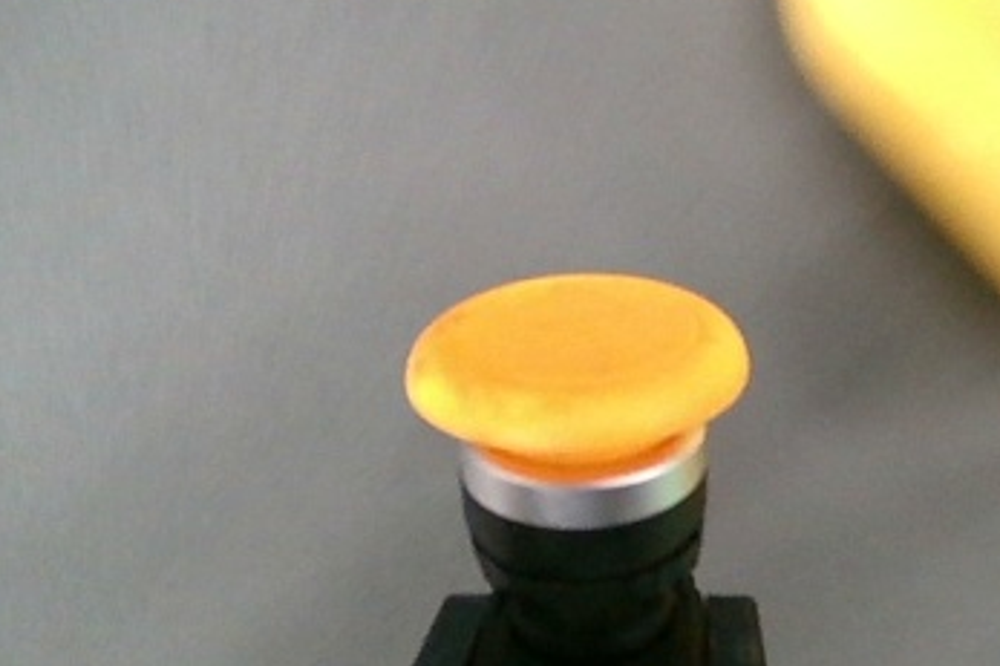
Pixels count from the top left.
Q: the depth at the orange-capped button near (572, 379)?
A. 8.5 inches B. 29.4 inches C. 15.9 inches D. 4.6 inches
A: D
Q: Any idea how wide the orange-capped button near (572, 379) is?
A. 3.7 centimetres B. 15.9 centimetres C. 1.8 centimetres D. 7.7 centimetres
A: A
